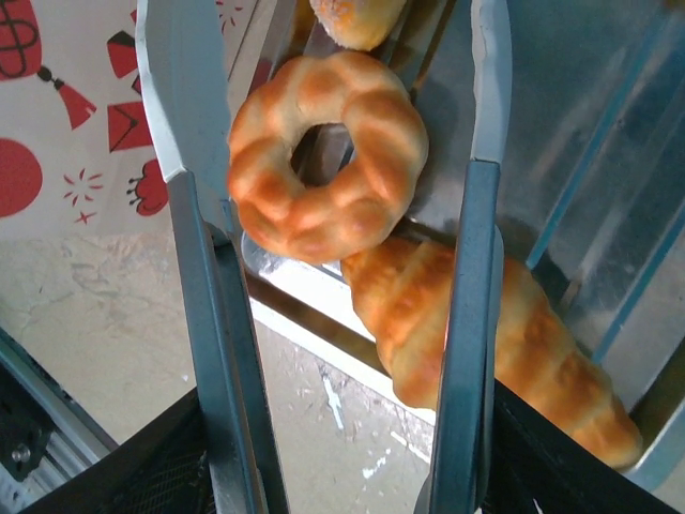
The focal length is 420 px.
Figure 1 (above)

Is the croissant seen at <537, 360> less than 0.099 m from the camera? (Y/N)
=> N
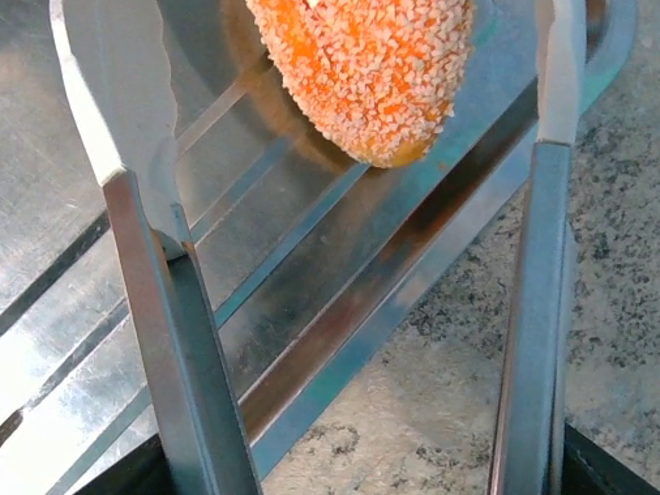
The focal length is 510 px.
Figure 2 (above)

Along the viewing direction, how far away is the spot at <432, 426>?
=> 0.177 m
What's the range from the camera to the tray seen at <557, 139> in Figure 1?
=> 0.188 m
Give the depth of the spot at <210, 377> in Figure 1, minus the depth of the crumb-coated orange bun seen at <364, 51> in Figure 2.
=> -0.042 m
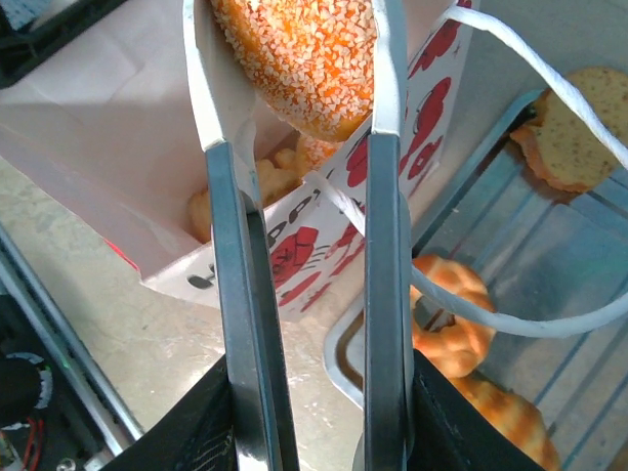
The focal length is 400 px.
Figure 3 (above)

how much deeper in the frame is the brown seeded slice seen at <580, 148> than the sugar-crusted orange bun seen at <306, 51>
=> 0.234 m
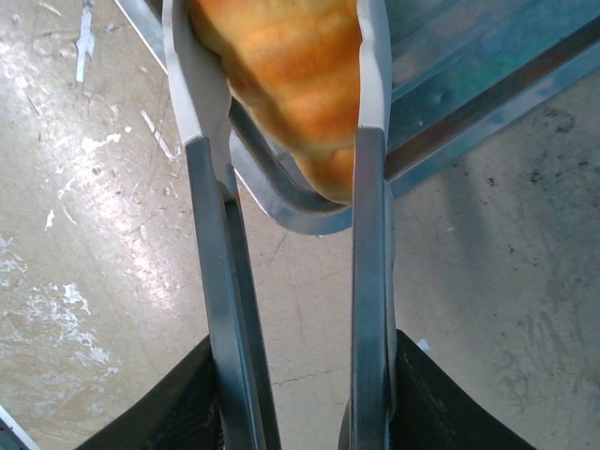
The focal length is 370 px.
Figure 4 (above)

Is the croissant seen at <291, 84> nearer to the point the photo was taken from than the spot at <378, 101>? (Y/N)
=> N
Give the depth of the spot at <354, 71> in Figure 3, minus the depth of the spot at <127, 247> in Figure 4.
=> -0.078 m
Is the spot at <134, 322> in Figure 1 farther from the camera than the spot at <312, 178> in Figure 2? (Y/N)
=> Y
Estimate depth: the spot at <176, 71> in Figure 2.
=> 0.158 m
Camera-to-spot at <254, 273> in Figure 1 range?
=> 0.255 m
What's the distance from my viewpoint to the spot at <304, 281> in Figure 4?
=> 0.207 m
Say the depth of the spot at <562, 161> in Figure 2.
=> 0.089 m
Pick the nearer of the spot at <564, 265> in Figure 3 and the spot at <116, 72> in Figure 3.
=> The spot at <116, 72> in Figure 3
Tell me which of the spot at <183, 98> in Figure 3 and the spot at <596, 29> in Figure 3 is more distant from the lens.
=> The spot at <596, 29> in Figure 3
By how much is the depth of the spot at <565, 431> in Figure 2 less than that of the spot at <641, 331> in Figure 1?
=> 0.096 m
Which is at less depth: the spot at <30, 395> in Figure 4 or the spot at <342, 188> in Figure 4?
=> The spot at <342, 188> in Figure 4
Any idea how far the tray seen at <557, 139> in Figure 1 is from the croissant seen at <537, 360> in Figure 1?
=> 0.099 m
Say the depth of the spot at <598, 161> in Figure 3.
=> 0.344 m
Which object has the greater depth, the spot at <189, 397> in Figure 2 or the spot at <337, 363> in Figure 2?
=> The spot at <337, 363> in Figure 2
